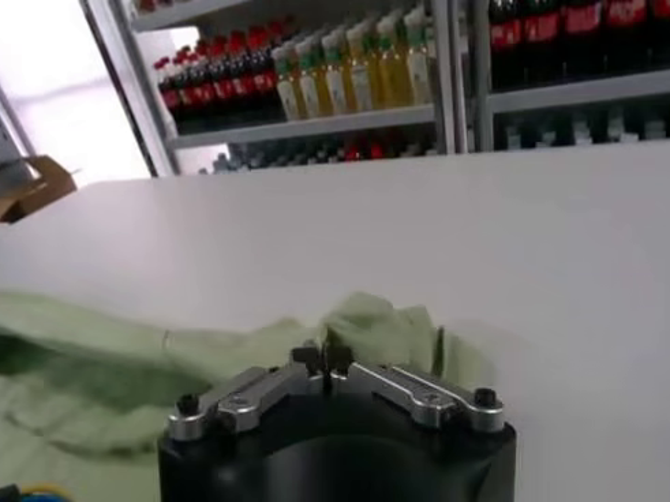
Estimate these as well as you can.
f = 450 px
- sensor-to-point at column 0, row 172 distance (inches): 113.0
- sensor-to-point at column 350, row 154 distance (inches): 51.3
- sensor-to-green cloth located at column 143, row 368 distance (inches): 13.5
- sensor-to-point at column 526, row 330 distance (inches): 12.2
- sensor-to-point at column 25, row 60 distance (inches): 97.4
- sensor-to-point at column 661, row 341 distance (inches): 11.0
